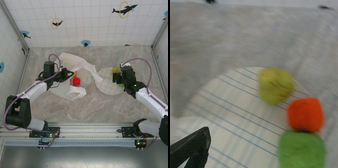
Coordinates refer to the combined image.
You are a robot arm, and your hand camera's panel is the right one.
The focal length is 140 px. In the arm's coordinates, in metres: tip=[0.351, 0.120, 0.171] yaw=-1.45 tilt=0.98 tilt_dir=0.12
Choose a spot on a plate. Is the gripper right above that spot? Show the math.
Plate: at (230, 122)
Where the gripper would land: (275, 151)
Error right in the image ≈ -0.083 m
Error up in the image ≈ 0.048 m
Image right, in the arm's axes = (cos(yaw), sin(yaw)) = (cos(-1.45), sin(-1.45)) = (0.121, -0.993)
Image up, in the arm's axes = (-sin(yaw), cos(yaw)) = (0.993, 0.121)
Move = error right × image right + error up × image up = -0.083 × (0.121, -0.993) + 0.048 × (0.993, 0.121) = (0.038, 0.088) m
New position = tip + move = (0.351, 0.120) + (0.038, 0.088) = (0.389, 0.208) m
Length of the move = √(0.038² + 0.088²) = 0.096 m
Lined up (within 0.02 m)? 0.096 ≥ 0.02, so no
